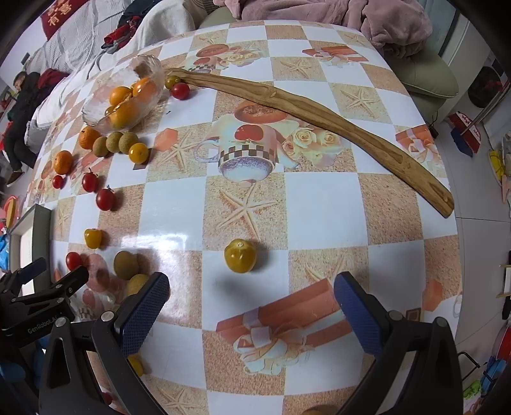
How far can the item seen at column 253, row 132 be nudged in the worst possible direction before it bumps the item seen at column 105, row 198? 13.4 centimetres
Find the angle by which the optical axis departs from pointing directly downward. 18 deg
